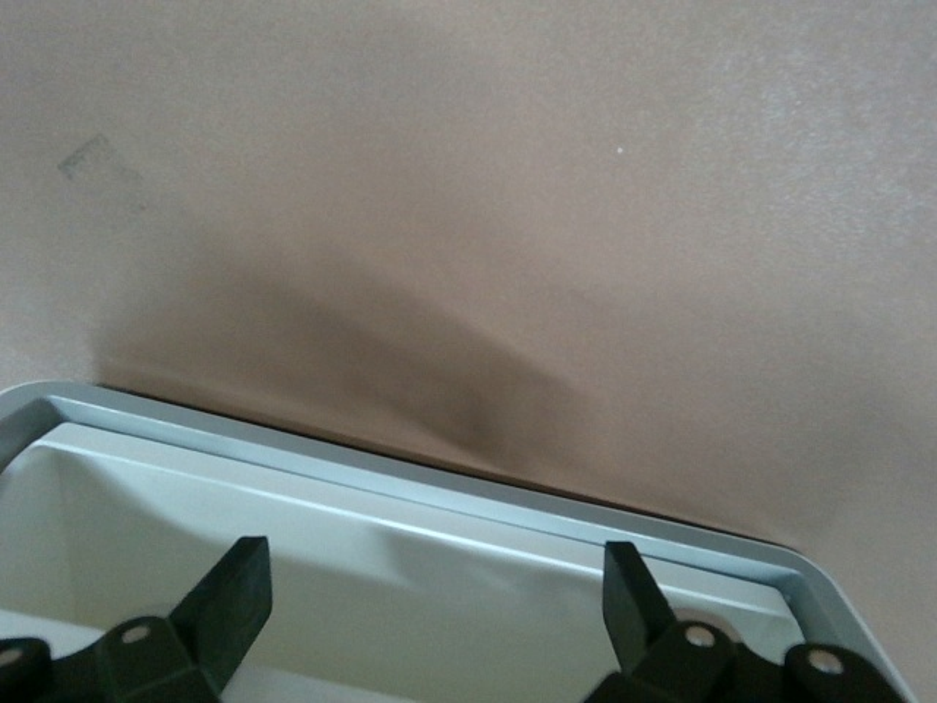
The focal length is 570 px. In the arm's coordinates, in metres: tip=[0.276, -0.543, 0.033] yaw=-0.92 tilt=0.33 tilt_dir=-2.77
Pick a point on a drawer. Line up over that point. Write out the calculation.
Drawer: at (438, 489)
Going straight down, the gripper lands at: (444, 539)
Error right in the image ~ -0.003 m
Error up in the image ~ 0.011 m
Image right, in the arm's axes = (cos(yaw), sin(yaw)) = (cos(-0.92), sin(-0.92)) = (0.606, -0.796)
Image up, in the arm's axes = (-sin(yaw), cos(yaw)) = (0.796, 0.606)
Move = error right * image right + error up * image up = -0.003 * (0.606, -0.796) + 0.011 * (0.796, 0.606) = (0.007, 0.009) m
New position = tip + move = (0.276, -0.543) + (0.007, 0.009) = (0.283, -0.534) m
Distance to move = sqrt(0.007**2 + 0.009**2) = 0.011 m
Lined up to begin with (within 0.02 m)? 0.011 < 0.02, so yes
